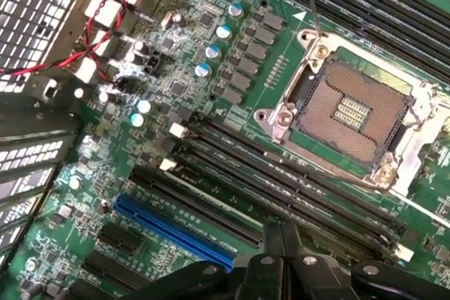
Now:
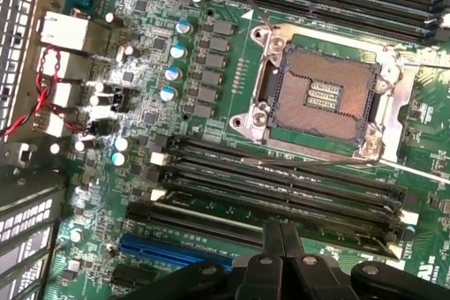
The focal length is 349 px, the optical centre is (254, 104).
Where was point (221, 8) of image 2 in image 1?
[275, 1]
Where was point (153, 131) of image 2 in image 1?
[177, 102]
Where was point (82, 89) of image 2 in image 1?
[119, 43]
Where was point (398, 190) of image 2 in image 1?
[399, 223]
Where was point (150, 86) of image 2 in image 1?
[186, 58]
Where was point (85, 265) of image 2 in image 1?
[75, 213]
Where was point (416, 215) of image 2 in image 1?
[410, 252]
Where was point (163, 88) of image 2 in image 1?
[199, 64]
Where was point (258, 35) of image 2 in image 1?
[304, 38]
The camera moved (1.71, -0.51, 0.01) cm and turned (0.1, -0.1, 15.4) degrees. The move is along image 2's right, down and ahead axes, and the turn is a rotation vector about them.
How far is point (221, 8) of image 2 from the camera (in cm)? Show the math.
Match in image 1: (275, 1)
Lens distortion: small
With the camera's turn undone = (275, 1) rotated by (-0.1, 0.1, -15.4) degrees = (248, 0)
Parallax in x = 248 - 221 = 27 px
Pixels from centre = 248 - 254 = -6 px
Depth = (focal length * move right - pixels from centre * move ahead) / parallax = (349 * 1.71 - (-6) * 0.01) / 27 = (596.79 - (-0.06)) / 27 = 596.85 / 27 = 22.1 cm
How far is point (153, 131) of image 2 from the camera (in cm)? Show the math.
Match in image 1: (177, 102)
Lens distortion: small
With the camera's turn undone = (177, 102) rotated by (-0.1, 0.1, -15.4) degrees = (180, 123)
Parallax in x = 180 - 153 = 27 px
Pixels from centre = 180 - 254 = -74 px
Depth = (focal length * move right - pixels from centre * move ahead) / parallax = (349 * 1.71 - (-74) * 0.01) / 27 = (596.79 - (-0.74)) / 27 = 597.53 / 27 = 22.1 cm
